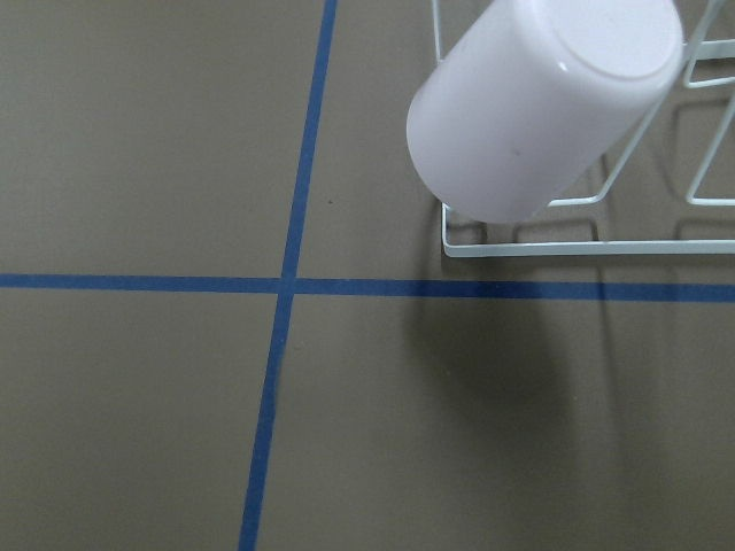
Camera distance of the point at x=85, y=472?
The camera is separated from the point at x=85, y=472 by 12.0 inches.

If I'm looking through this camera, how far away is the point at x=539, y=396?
The point at x=539, y=396 sits 10.8 inches from the camera.

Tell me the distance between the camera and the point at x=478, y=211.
Along the camera's viewing axis, the point at x=478, y=211 is 8.5 inches out.

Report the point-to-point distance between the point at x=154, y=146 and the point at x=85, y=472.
The vector from the point at x=154, y=146 to the point at x=85, y=472 has a length of 8.7 inches.

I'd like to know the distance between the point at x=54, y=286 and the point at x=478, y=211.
The real-world distance between the point at x=54, y=286 and the point at x=478, y=211 is approximately 11.5 inches.

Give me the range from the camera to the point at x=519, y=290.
The distance from the camera to the point at x=519, y=290 is 11.6 inches.

